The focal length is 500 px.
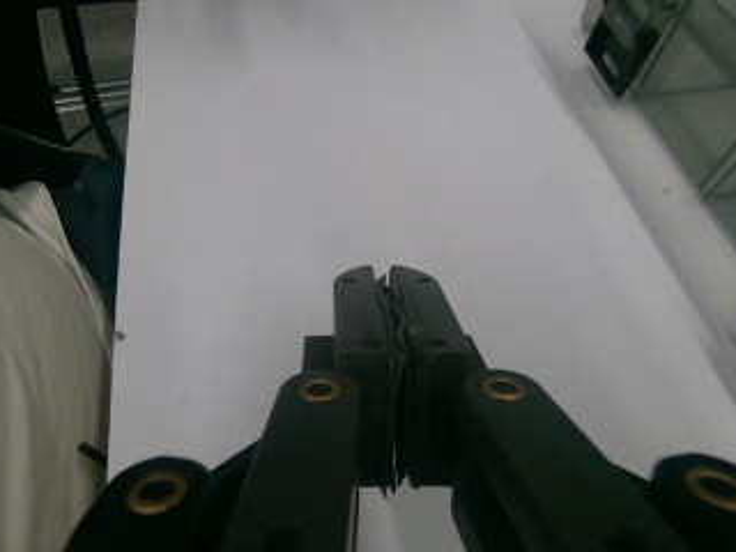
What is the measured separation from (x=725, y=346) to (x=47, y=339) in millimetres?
207

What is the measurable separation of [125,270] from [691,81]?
0.596ft

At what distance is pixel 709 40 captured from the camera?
5.85 inches

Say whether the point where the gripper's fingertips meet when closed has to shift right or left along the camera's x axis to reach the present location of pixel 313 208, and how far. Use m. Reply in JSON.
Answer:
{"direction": "left", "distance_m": 0.020}

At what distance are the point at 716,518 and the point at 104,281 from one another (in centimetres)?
22.2

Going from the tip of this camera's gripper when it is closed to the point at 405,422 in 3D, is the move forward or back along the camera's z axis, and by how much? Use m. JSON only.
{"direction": "back", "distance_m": 0.031}

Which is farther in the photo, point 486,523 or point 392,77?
point 392,77

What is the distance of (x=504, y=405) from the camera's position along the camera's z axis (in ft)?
0.223

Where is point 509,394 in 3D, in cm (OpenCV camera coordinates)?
(2.0, 1.7, 7.1)

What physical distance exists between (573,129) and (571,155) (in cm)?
1.3

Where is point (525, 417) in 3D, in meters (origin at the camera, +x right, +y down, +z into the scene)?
(0.020, 0.018, 0.066)

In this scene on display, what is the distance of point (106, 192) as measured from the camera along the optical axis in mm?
238

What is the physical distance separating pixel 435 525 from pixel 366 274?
5.9 centimetres

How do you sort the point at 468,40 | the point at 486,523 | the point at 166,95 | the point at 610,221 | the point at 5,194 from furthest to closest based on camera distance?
the point at 5,194 → the point at 468,40 → the point at 166,95 → the point at 610,221 → the point at 486,523

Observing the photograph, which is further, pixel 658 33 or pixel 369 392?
pixel 658 33

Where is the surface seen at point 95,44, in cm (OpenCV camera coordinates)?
(-66.7, -56.6, 117.7)

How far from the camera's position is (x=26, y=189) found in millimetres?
252

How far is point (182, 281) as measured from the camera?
14.4 centimetres

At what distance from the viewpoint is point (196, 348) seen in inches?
5.23

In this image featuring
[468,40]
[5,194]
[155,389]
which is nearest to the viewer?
[155,389]

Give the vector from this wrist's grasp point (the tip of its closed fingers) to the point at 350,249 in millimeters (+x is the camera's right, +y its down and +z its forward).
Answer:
(-8, -17, 39)

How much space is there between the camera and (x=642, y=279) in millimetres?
149

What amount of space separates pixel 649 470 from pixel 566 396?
0.93 inches

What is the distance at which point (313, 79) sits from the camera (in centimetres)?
19.3

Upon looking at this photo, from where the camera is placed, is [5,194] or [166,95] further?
[5,194]

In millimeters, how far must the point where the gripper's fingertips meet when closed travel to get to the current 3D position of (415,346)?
33

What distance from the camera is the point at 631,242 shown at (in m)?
0.155
